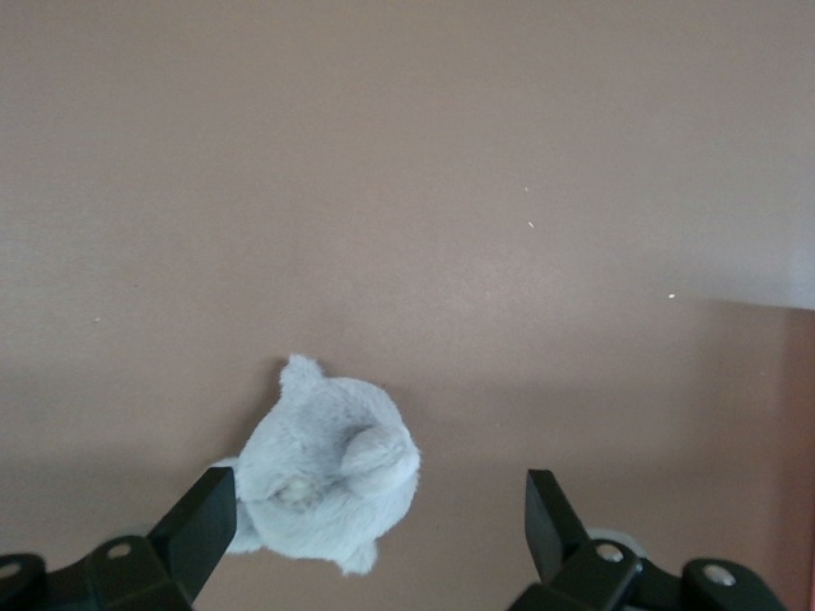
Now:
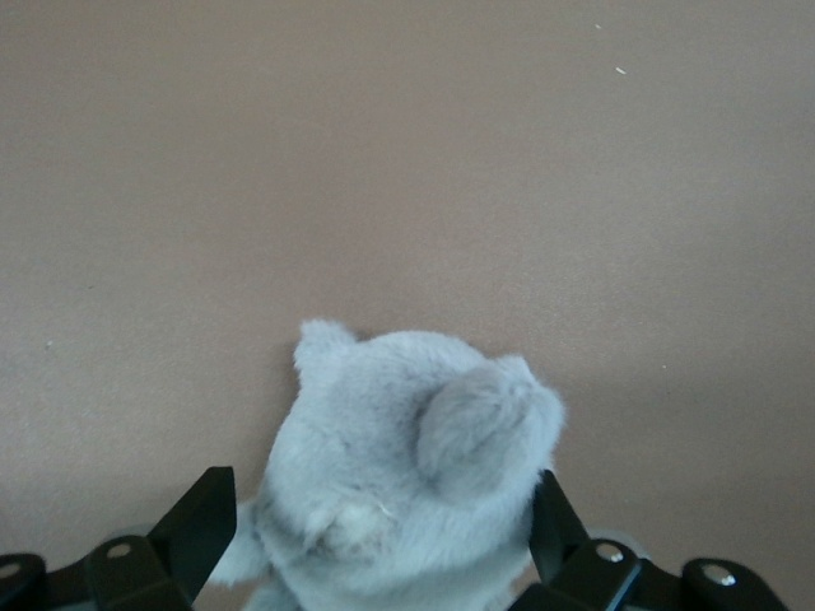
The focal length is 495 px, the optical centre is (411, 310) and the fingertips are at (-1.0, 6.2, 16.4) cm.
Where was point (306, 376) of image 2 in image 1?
[286, 392]
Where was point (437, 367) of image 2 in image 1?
[365, 413]
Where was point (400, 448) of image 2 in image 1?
[333, 457]
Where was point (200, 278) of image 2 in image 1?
[215, 293]
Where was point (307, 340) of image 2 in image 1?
[291, 368]
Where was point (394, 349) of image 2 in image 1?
[343, 393]
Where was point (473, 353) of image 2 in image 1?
[389, 405]
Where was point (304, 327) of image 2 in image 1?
[291, 358]
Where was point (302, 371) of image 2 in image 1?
[284, 387]
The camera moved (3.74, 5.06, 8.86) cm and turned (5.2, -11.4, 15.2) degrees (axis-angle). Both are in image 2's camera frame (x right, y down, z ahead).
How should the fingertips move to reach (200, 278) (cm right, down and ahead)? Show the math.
In image 1: (215, 293)
Lens distortion: small
Corrected for the turn = (215, 293) rotated by (-5.2, 11.4, -15.2) degrees = (328, 374)
Shift in x = 328 − 200 = 128 px
Pixels from centre = 328 − 411 = -83 px
Depth = (focal length × move right − pixels from centre × move ahead) / shift = (495 × 3.74 − (-83) × 8.86) / 128 = (1851.3 − (-735.38)) / 128 = 2586.68 / 128 = 20.2 cm
Right of the camera = (x − centre x) × depth / focal length = (200 − 411) × 20.2 / 495 = -8.6 cm
Down from the camera = (y − centre y) × depth / focal length = (278 − 310) × 20.2 / 495 = -1.3 cm
Offset = (right, down, depth) − fingertips = (-8.6, -1.3, 20.2) − (-1.0, 6.2, 16.4) = (-7.6, -7.5, 3.8) cm
Is that point where the fingertips would close? no
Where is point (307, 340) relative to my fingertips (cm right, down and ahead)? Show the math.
In image 1: (291, 368)
Lens distortion: small
Corrected for the turn = (291, 368) rotated by (-5.2, 11.4, -15.2) degrees = (415, 428)
Shift in x = 415 − 307 = 108 px
Pixels from centre = 415 − 411 = 4 px
Depth = (focal length × move right − pixels from centre × move ahead) / shift = (495 × 3.74 − 4 × 8.86) / 108 = (1851.3 − 35.44) / 108 = 1815.86 / 108 = 16.8 cm
Right of the camera = (x − centre x) × depth / focal length = (307 − 411) × 16.8 / 495 = -3.5 cm
Down from the camera = (y − centre y) × depth / focal length = (340 − 310) × 16.8 / 495 = 1.0 cm
Offset = (right, down, depth) − fingertips = (-3.5, 1.0, 16.8) − (-1.0, 6.2, 16.4) = (-2.5, -5.2, 0.4) cm
Is that point where the fingertips would close? no
